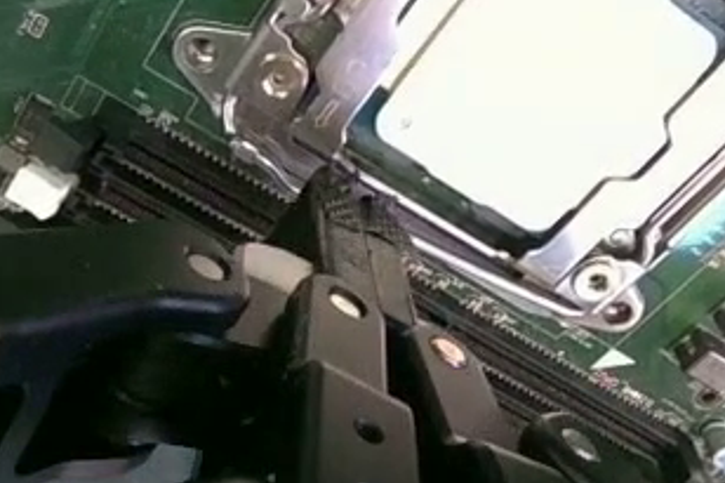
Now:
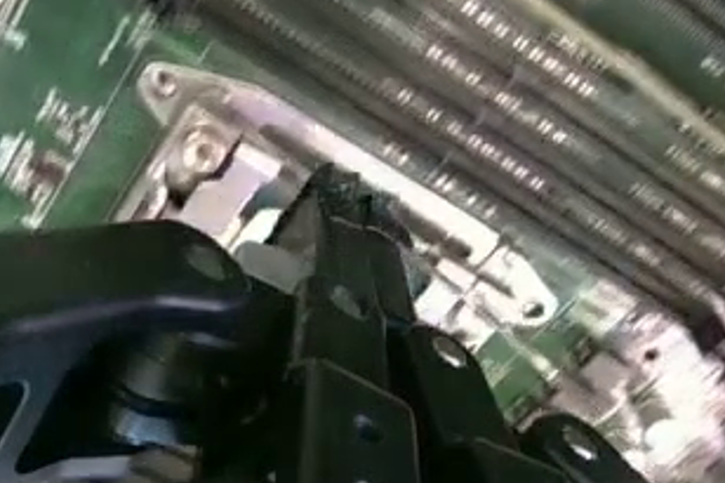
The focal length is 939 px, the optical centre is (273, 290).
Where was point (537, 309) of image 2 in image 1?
out of view
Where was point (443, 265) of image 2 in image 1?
out of view
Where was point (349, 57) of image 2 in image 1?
out of view
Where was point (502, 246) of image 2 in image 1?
out of view
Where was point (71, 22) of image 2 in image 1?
out of view
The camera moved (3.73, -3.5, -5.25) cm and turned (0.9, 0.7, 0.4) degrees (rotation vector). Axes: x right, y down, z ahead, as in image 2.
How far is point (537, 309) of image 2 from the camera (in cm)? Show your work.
Same point in image 1: out of view, so can't triangulate
Depth by eye: about 20.7 cm
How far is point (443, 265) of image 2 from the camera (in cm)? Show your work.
Same point in image 1: out of view, so can't triangulate
Depth by eye: about 19.5 cm
